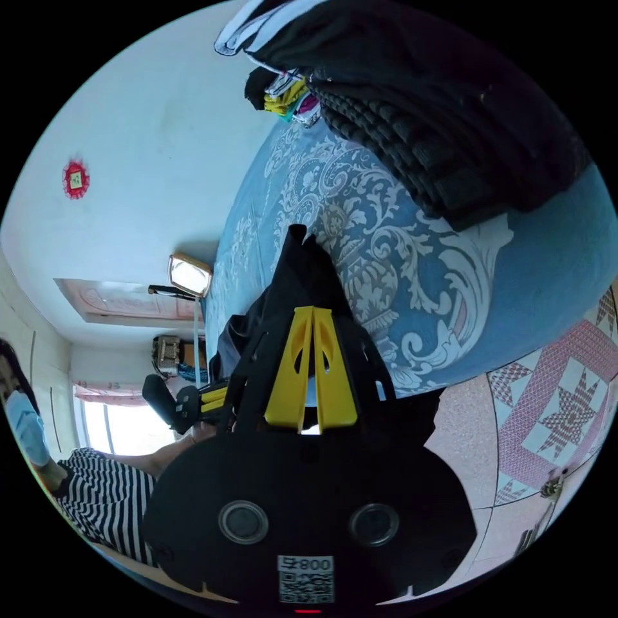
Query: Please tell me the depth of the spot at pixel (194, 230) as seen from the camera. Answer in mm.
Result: That's 953 mm.
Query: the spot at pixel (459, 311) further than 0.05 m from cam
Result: yep
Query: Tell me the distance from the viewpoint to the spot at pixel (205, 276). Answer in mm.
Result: Its depth is about 1209 mm.
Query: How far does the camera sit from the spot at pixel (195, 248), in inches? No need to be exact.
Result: Roughly 43 in.
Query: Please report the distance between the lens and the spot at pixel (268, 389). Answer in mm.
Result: I'd say 68 mm.
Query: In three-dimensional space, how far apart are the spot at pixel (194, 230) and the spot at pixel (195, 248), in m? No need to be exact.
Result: Around 0.17 m.
